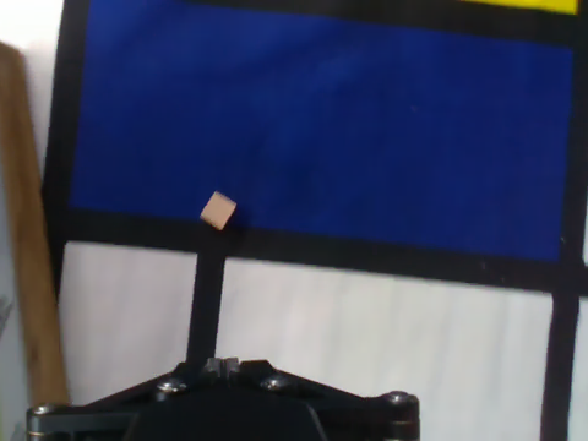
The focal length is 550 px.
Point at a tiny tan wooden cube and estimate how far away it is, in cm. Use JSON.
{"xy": [221, 207], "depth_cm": 39.5}
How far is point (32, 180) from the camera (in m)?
0.40
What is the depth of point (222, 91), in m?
0.42
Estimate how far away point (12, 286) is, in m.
0.37
